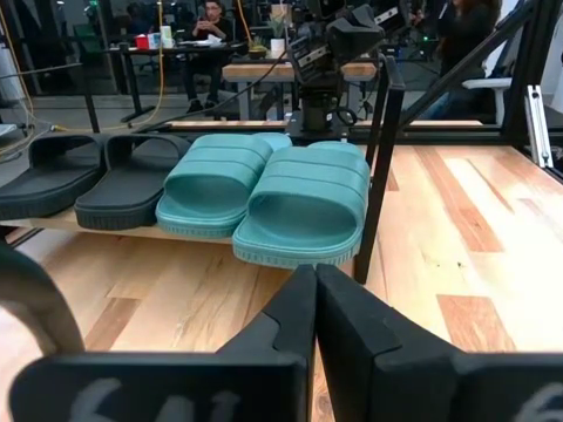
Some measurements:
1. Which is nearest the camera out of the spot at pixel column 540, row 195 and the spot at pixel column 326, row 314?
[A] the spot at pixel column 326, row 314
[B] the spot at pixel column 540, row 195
A
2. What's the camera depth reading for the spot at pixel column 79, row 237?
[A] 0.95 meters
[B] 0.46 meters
B
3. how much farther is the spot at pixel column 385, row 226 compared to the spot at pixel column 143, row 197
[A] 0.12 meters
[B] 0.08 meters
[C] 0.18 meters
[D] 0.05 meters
B
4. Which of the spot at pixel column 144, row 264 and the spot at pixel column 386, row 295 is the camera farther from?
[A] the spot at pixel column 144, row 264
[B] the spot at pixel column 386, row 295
A
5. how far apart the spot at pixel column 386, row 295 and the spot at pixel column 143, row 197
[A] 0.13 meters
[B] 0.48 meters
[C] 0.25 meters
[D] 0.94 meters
C
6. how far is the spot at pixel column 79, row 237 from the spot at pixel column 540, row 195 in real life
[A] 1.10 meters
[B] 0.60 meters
B
